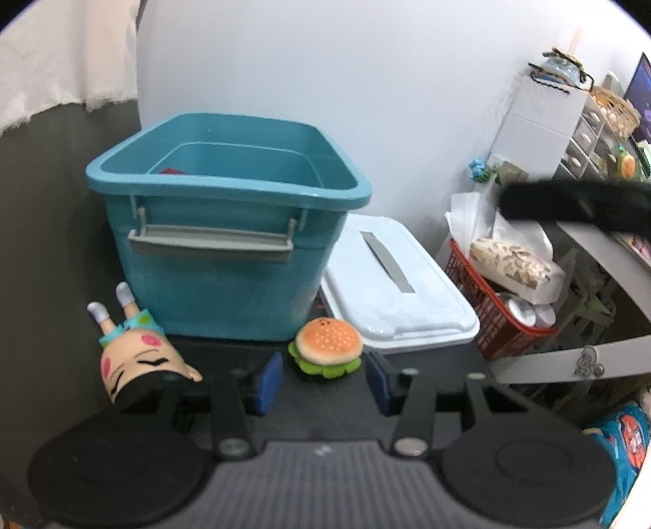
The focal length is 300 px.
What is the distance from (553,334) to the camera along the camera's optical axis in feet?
1.13

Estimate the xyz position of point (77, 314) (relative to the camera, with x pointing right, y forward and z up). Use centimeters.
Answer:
(-17.3, 16.0, -1.9)

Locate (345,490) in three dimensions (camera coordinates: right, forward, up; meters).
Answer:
(0.004, 0.046, -0.037)

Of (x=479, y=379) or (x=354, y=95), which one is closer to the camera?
(x=479, y=379)

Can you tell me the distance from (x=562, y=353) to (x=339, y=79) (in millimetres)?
484

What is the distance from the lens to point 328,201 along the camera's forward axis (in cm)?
16.6

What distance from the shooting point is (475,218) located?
0.44m

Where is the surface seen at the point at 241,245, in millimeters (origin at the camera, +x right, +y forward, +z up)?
(-40, 145, 21)

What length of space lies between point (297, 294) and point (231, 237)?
7.9 cm

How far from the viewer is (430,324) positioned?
312mm

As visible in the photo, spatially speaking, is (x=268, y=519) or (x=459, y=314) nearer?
(x=268, y=519)

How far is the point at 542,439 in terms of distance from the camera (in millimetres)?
50

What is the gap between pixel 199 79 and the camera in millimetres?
328

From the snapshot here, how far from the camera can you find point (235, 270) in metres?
0.20

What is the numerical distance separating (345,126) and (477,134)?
0.800ft

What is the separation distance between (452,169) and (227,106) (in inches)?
15.43

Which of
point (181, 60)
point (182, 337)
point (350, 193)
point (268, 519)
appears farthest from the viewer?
point (181, 60)

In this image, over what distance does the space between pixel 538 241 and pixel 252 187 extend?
0.37 metres

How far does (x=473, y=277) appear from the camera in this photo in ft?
1.28

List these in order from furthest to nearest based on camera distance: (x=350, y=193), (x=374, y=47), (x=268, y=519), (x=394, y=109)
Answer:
(x=394, y=109)
(x=374, y=47)
(x=350, y=193)
(x=268, y=519)

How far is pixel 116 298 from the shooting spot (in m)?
0.22

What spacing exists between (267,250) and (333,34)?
0.38m

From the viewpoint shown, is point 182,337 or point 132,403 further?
point 182,337
